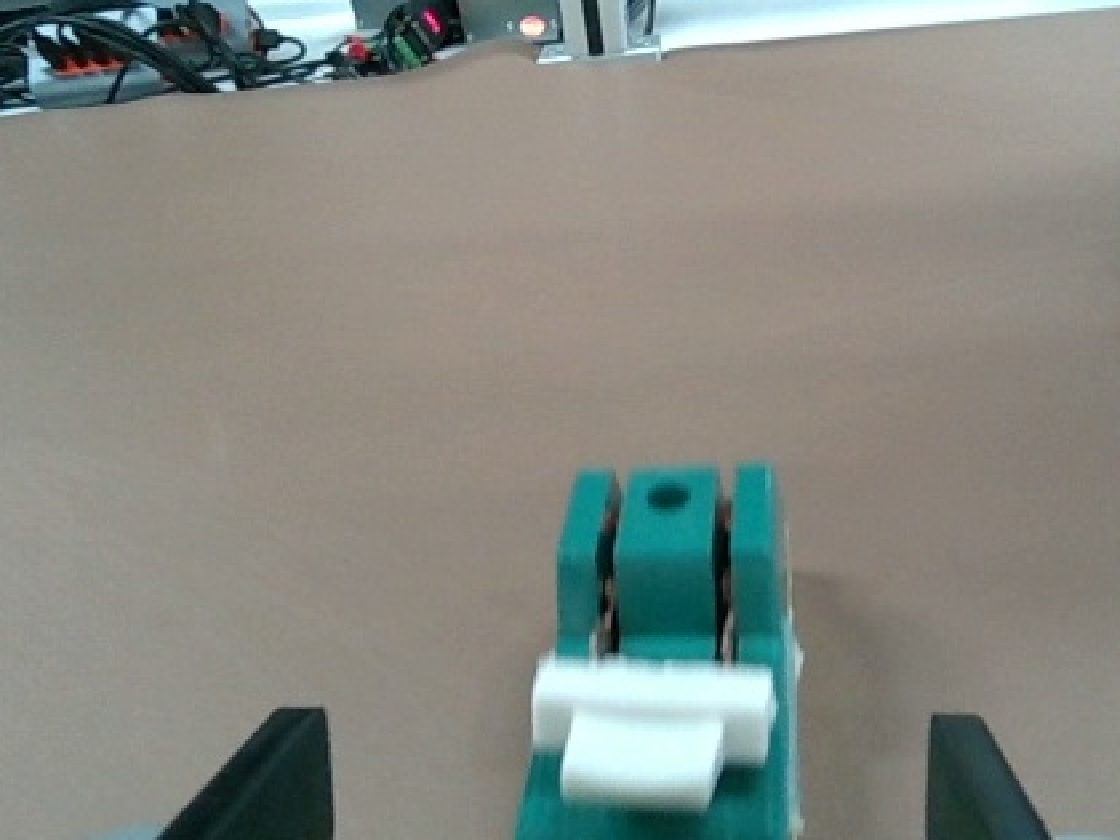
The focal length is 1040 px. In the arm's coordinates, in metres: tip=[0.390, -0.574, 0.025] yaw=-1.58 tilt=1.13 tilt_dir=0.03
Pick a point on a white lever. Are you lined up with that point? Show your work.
White lever: at (654, 724)
Where the gripper would land if it went straight down: (628, 773)
Offset right in the image ≈ 0.005 m
Offset up in the image ≈ 0.004 m
Image right, in the arm's axes = (cos(yaw), sin(yaw)) = (cos(-1.58), sin(-1.58)) = (-0.009, -1.000)
Image up, in the arm's axes = (-sin(yaw), cos(yaw)) = (1.000, -0.009)
Move = offset right × image right + offset up × image up = 0.005 × (-0.009, -1.000) + 0.004 × (1.000, -0.009) = (0.004, -0.005) m
Goal = tip + move = (0.390, -0.574) + (0.004, -0.005) = (0.394, -0.579) m
Length of the move = √(0.004² + (-0.005)²) = 0.006 m
Lined up (within 0.02 m)? 0.006 < 0.02, so yes
